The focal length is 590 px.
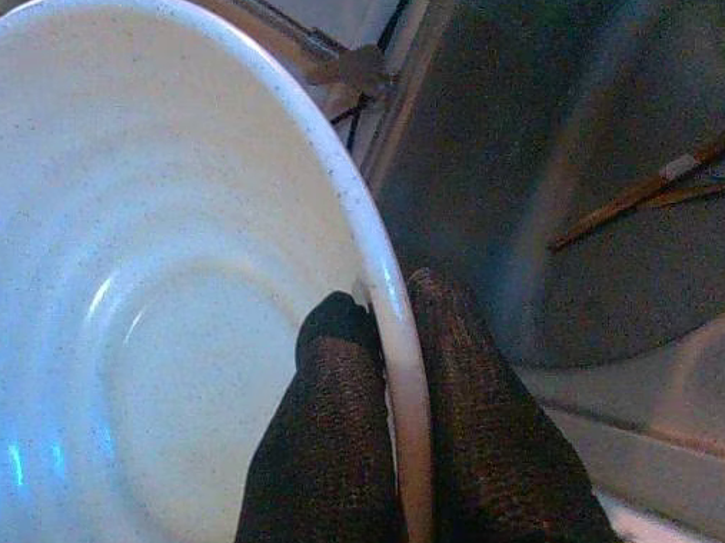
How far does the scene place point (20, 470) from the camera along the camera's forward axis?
16.0 cm

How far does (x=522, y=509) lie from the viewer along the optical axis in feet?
0.189

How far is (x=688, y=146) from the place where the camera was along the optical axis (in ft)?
1.530

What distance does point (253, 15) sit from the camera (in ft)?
1.700

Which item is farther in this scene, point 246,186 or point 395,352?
point 246,186

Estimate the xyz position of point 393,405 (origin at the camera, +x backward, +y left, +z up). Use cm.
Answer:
(-7.1, -0.4, -1.7)

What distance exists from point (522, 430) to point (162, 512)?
0.398ft

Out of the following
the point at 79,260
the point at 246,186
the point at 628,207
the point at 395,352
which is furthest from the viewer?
the point at 628,207

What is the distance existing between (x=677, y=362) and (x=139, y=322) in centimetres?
16.5

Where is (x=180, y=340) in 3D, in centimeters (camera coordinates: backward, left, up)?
(-15.3, 4.8, -1.9)

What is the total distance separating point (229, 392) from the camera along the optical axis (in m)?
0.144

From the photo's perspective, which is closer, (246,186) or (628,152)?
(246,186)

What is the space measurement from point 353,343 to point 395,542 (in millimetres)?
24

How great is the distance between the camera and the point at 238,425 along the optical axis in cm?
14.3

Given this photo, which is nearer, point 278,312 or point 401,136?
point 278,312

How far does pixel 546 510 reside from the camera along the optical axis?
0.190 feet

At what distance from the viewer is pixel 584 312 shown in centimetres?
45.7

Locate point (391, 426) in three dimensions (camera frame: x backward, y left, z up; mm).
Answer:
(-71, -3, -19)

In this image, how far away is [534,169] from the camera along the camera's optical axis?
546 millimetres

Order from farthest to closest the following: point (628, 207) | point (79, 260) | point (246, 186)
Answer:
point (628, 207) > point (79, 260) > point (246, 186)

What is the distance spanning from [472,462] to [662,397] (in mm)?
149

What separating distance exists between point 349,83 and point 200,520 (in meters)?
0.449

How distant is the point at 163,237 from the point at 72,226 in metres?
0.028
